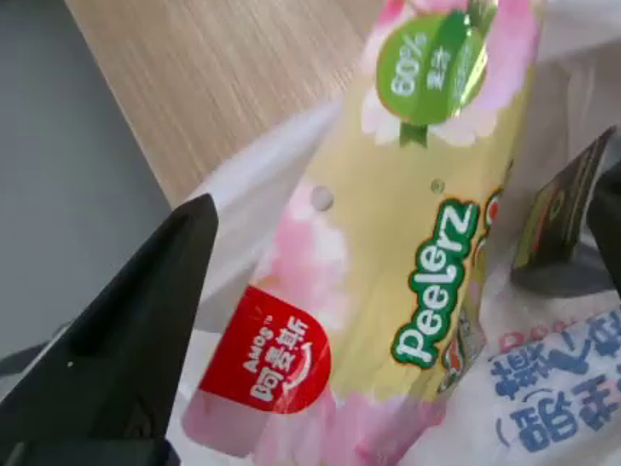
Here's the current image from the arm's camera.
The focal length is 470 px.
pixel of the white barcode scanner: not in frame
